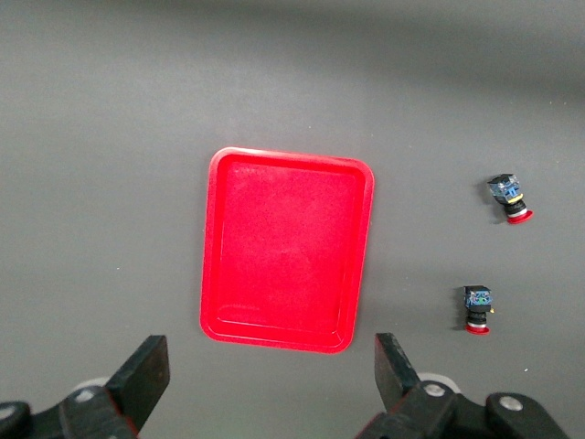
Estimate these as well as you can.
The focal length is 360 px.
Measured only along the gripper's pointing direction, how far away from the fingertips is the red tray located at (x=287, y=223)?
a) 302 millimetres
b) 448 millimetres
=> b
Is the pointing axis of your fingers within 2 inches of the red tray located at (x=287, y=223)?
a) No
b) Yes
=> b
